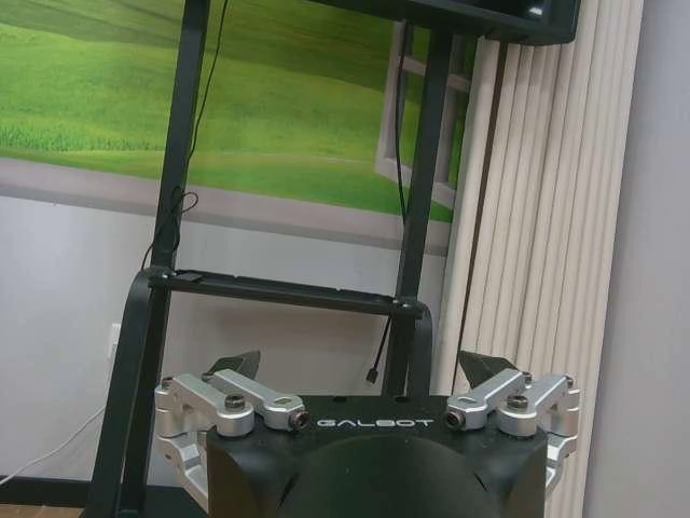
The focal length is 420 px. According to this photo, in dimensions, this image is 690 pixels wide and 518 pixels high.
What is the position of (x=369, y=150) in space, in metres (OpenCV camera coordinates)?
(0.072, -0.275, 1.027)

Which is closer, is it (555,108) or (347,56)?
(555,108)

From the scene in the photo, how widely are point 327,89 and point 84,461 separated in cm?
105.4

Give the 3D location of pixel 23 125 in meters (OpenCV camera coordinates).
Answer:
(-0.709, -0.309, 0.937)

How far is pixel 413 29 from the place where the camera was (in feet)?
3.35

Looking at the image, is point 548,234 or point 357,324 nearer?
point 548,234

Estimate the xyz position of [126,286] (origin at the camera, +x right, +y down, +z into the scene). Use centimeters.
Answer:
(-49.4, 5.3, 97.4)

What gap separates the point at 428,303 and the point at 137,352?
664 millimetres

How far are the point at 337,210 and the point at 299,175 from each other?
0.13 metres

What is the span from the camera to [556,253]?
94.3 cm

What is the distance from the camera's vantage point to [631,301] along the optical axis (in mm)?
933

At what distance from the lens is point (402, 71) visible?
1.03 m

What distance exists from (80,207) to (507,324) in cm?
100.3

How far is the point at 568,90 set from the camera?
93.2 cm

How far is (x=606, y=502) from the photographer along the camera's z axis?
3.084 feet

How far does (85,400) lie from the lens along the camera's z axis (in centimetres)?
98.2

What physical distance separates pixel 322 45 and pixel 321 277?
556 mm

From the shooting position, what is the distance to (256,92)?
990mm

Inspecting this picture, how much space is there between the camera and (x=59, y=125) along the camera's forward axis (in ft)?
3.10

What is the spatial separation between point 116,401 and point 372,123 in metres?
0.80
